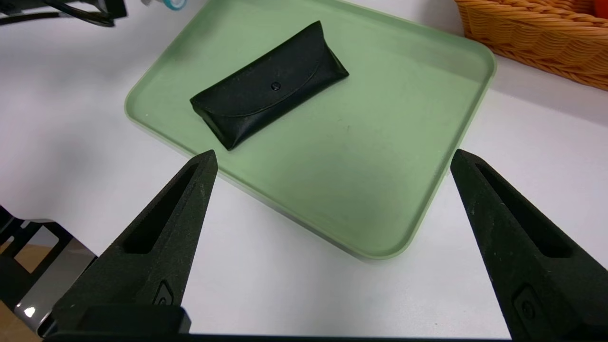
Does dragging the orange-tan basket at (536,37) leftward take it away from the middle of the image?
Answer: no
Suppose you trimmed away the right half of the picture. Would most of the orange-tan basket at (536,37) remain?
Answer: no
